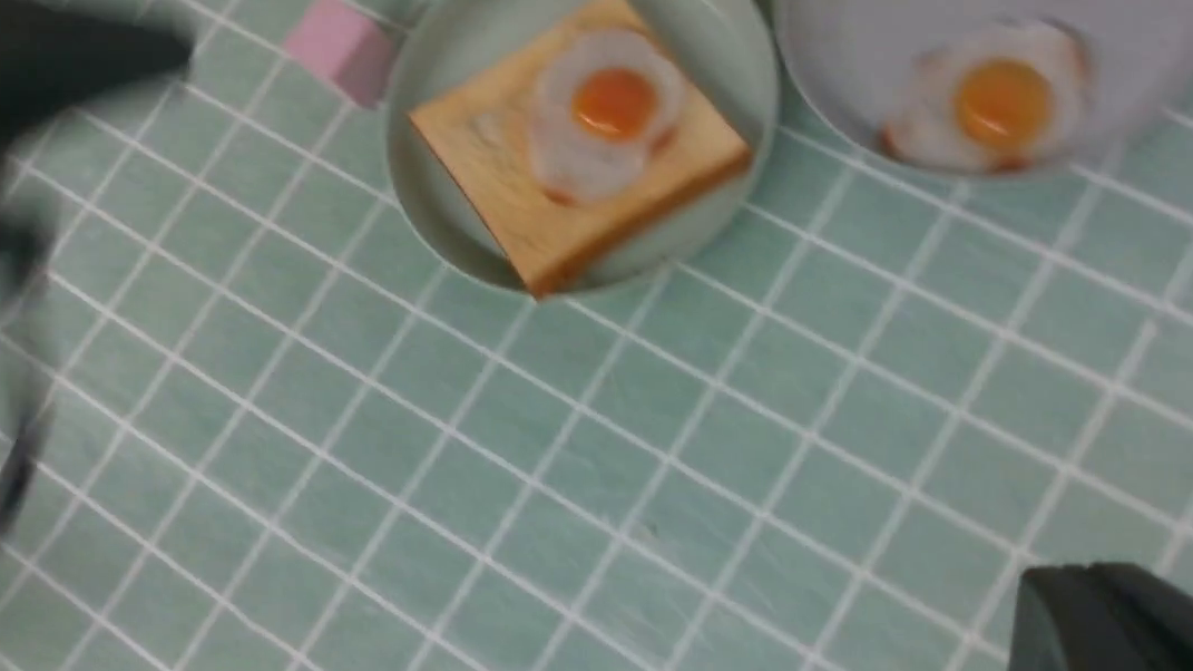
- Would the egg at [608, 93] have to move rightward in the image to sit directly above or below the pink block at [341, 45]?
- No
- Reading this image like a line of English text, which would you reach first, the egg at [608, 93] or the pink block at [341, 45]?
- The pink block
